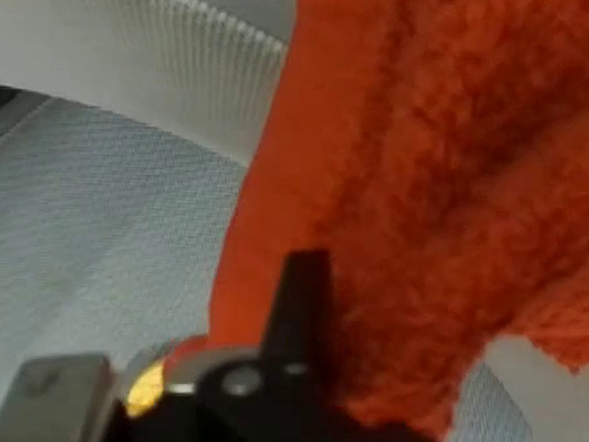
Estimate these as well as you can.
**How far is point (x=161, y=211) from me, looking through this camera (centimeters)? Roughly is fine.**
64cm.

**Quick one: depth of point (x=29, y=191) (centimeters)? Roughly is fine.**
64cm.

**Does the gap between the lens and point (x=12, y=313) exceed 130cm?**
No.

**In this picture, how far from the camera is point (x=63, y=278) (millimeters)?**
655mm.

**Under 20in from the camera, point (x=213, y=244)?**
No.

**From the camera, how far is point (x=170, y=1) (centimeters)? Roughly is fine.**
20cm.

